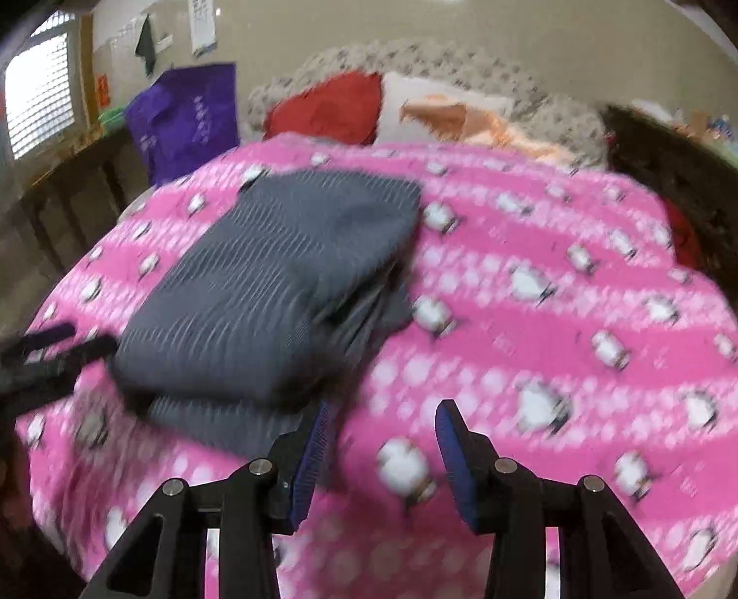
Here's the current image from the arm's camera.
Query: At what distance from the camera does pixel (619, 293) appear? Answer in a sentence.
Result: I'd estimate 26.9 cm.
Query: I need to know which is nearer the camera, pixel (335, 293) or pixel (193, 195). Answer in a sentence.
Result: It looks like pixel (335, 293) is nearer.
Query: the depth at pixel (217, 125)? Tell me briefly.
Result: Depth: 64.6 cm.
